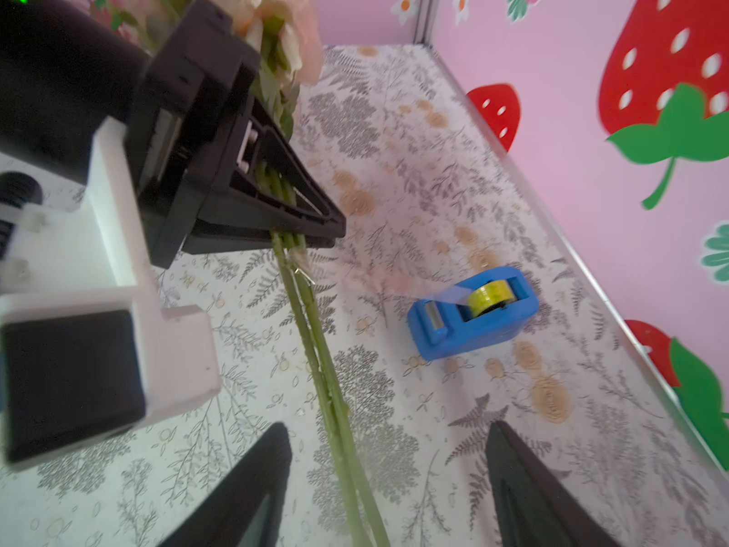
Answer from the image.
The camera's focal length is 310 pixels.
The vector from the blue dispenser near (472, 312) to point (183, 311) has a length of 24.0 centimeters.
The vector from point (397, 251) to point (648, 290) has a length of 28.4 centimeters.
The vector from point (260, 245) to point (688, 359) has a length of 41.9 centimeters.
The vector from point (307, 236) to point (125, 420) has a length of 10.8 centimeters.
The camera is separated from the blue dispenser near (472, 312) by 28.2 centimeters.
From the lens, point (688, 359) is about 29.0 centimeters away.
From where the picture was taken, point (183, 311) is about 10.6 centimeters away.
